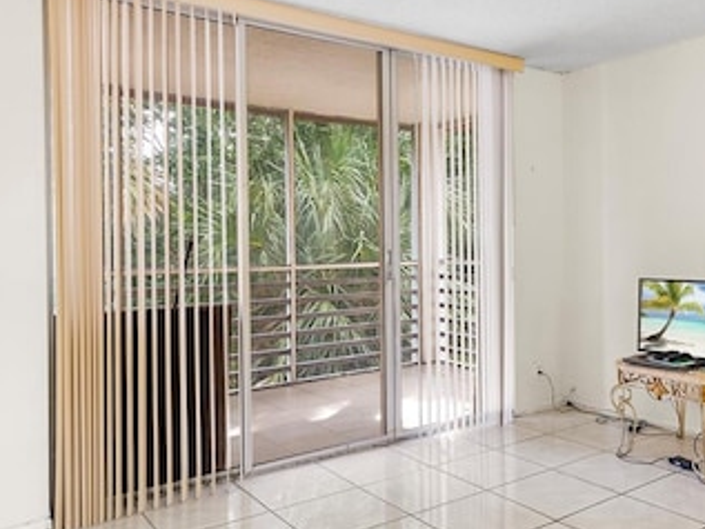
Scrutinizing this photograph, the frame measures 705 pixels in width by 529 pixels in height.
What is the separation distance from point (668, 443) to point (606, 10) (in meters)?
2.59

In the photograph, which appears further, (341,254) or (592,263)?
(341,254)

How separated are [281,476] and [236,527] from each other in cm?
63

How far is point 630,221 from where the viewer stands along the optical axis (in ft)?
14.1

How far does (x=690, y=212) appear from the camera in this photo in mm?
3885

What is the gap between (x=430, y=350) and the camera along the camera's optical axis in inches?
171

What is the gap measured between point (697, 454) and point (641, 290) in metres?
0.95

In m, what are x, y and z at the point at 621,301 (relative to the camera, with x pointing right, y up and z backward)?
(1.88, -0.26, -4.40)

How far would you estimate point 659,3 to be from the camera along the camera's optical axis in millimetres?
3253

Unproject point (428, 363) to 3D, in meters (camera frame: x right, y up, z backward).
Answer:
(0.51, -0.63, -4.32)

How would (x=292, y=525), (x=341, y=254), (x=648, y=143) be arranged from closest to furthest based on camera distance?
(x=292, y=525) → (x=648, y=143) → (x=341, y=254)

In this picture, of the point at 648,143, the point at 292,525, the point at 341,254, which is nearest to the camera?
the point at 292,525

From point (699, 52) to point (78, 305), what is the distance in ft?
12.1

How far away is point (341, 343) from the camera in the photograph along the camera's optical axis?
5.56m

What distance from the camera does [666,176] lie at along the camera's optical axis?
4026mm

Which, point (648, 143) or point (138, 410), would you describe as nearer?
point (138, 410)

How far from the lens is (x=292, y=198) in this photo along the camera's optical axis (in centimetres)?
558

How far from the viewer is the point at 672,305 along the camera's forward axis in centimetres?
354

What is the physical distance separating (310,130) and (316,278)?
1.24 metres

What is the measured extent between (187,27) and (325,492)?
7.90 ft

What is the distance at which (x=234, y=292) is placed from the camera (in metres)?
3.57

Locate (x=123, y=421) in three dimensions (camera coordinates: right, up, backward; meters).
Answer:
(-1.01, -0.70, -3.27)
